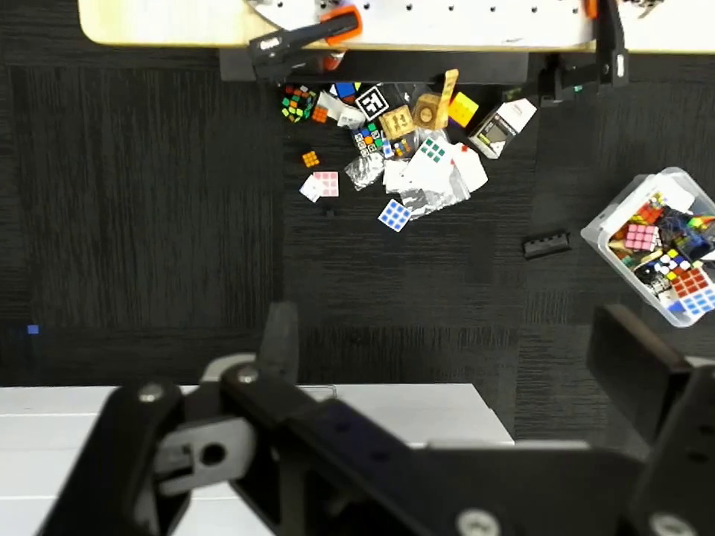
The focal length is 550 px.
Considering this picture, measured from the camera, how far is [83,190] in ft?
4.21

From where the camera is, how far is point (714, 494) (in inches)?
3.05

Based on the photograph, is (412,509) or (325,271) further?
(325,271)

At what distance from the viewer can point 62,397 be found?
1.21m

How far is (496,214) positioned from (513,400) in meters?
0.51

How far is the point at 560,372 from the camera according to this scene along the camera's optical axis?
58.51 inches

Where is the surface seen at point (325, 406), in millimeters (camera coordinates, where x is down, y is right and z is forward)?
(25, -6, 98)

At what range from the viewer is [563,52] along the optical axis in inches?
23.78

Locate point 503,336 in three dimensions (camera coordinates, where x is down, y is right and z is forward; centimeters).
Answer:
(18.2, 38.3, 145.1)

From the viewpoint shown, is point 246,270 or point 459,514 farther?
point 246,270

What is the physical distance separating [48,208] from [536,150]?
1.19m

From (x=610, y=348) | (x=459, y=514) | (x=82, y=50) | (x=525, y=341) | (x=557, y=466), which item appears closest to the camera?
(x=459, y=514)

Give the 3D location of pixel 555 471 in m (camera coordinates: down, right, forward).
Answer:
(0.034, 0.033, 0.092)

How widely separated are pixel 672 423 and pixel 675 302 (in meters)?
1.43

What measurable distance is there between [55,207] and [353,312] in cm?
76.5

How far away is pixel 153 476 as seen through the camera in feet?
0.29

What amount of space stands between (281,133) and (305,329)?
19.41 inches

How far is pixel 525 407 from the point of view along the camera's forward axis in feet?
4.92

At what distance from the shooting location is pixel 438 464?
8.5 centimetres

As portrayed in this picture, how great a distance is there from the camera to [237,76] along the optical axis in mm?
1207

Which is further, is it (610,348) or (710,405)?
(610,348)

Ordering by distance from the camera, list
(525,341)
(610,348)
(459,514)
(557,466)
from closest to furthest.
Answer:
(459,514) → (557,466) → (610,348) → (525,341)

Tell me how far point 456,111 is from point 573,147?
1.031 feet
